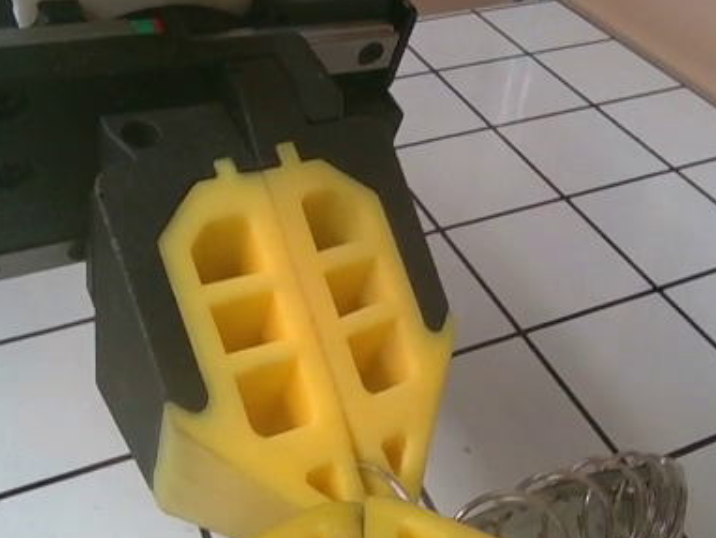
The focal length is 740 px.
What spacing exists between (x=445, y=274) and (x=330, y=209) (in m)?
0.343

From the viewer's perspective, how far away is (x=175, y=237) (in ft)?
0.359

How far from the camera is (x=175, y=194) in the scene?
0.112 m

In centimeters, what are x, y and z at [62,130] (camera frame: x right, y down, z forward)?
(-4.8, -2.3, 12.0)

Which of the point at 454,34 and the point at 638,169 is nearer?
the point at 638,169

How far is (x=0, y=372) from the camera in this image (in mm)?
391

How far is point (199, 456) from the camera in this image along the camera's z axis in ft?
0.345

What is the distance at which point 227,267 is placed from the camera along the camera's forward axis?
12.0 cm

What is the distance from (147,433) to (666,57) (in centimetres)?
72.7

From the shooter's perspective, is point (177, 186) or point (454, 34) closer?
point (177, 186)

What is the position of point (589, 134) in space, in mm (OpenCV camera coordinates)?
(185, -108, 592)

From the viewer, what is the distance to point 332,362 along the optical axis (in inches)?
4.47

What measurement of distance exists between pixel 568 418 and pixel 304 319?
303 millimetres

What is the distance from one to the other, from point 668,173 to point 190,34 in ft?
1.631

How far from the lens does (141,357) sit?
108 millimetres

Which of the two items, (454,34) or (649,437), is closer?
(649,437)

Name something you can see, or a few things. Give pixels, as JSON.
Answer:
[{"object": "keyring", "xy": [615, 522]}]

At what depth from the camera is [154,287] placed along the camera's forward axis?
10.6 centimetres
